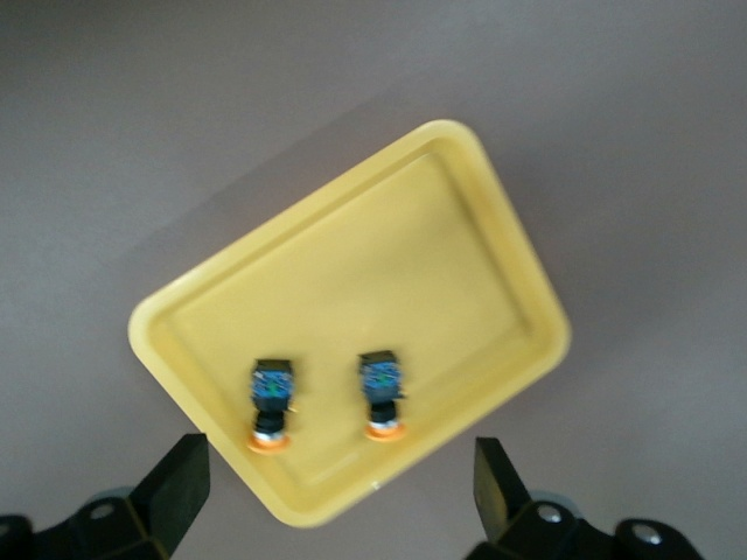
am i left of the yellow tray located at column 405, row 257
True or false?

True.

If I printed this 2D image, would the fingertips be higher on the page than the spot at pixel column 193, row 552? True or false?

True.

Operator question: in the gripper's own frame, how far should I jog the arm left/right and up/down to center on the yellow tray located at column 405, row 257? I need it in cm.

right by 4.0, up by 5.2

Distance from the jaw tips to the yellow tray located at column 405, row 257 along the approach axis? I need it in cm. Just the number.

26.5

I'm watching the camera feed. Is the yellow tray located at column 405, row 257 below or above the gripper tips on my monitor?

Above.

